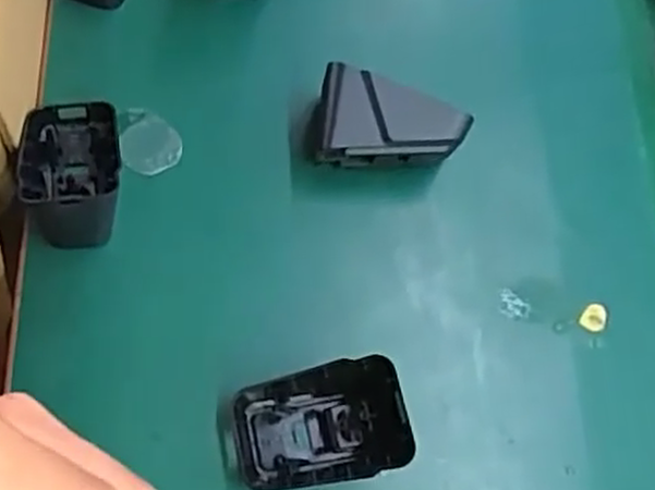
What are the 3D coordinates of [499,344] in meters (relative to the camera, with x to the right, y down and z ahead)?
(0.074, 0.044, 0.377)

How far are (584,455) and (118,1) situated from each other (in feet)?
1.014

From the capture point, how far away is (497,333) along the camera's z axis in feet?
1.242

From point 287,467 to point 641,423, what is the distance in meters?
0.157

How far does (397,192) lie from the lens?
39.6cm

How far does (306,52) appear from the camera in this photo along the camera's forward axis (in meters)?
0.420

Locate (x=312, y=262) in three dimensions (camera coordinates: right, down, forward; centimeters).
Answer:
(-0.9, 0.8, 38.0)

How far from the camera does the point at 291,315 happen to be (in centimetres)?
37.1

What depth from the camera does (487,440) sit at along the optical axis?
0.361 metres

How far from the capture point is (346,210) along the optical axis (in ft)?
1.281

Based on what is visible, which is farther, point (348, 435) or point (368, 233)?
point (368, 233)

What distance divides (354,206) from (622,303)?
0.127m

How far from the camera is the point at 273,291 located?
1.225 feet

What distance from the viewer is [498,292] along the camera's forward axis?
0.384 meters

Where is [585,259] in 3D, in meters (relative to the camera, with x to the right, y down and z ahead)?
(0.116, 0.007, 0.400)

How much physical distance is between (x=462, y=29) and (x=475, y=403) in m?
0.198

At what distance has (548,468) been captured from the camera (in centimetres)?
36.1

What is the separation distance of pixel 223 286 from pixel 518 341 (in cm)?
13.3
